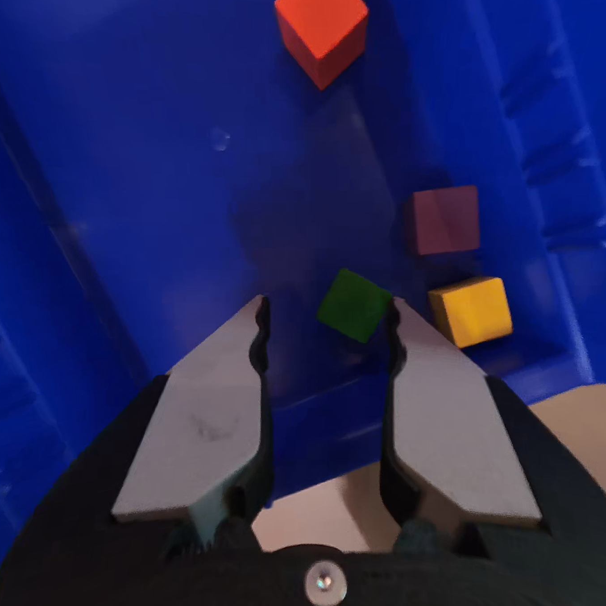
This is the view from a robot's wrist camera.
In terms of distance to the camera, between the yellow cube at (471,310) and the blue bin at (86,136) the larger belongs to the blue bin.
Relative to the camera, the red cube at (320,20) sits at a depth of 14.2cm.
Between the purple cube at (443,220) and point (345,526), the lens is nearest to the purple cube at (443,220).
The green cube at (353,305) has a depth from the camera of 15.0cm.
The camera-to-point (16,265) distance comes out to 15.9cm.
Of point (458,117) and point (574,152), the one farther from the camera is point (458,117).
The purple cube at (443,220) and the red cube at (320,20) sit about 8.7cm from each other.
